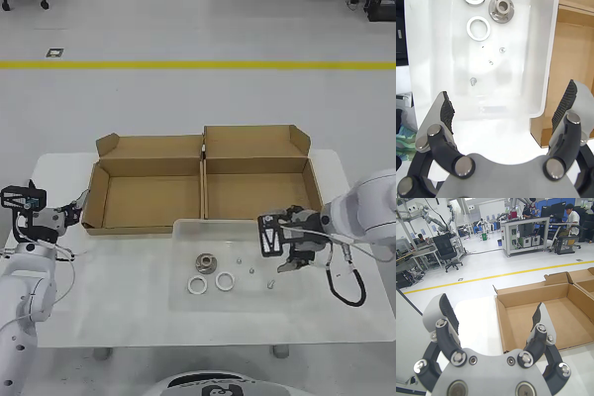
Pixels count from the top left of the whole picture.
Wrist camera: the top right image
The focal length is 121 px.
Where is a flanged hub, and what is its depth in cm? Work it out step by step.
Location: (501, 9)
Edge pixels: (488, 9), (514, 9)
Apparent size = 514 − 488 = 26 px
True size ≈ 5.4 cm
Depth = focal length × true size ÷ apparent size = 121 × 5.4 ÷ 26 = 25.1 cm
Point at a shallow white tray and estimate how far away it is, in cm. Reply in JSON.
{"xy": [538, 31], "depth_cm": 26.4}
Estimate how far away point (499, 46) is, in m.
0.282
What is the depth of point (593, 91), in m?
0.375
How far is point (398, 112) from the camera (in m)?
0.826
